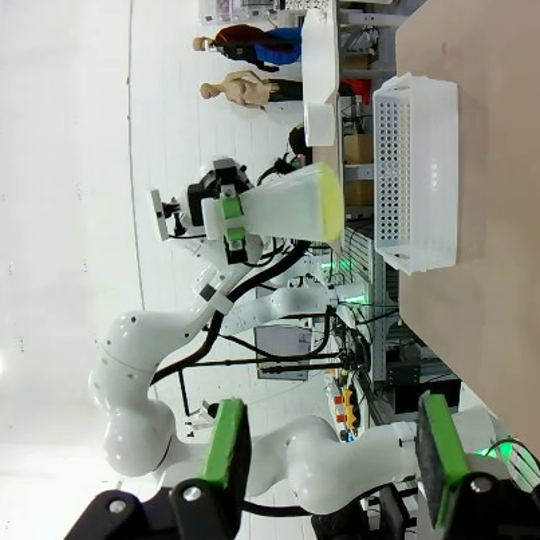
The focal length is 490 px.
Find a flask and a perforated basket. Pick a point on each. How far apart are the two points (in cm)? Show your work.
Flask: pixel (294, 208), depth: about 60.0 cm
Perforated basket: pixel (417, 168), depth: about 64.1 cm
Difference across the image: about 17.8 cm
Depth difference = 64.1 - 60.0 = 4.1 cm
Straight-line distance = sqrt(difference across the image^2 + depth difference^2) = sqrt(17.8^2 + 4.1^2) = 18.3 cm
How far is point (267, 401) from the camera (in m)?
4.142
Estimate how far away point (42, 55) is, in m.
3.522
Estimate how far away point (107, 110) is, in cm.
379.9
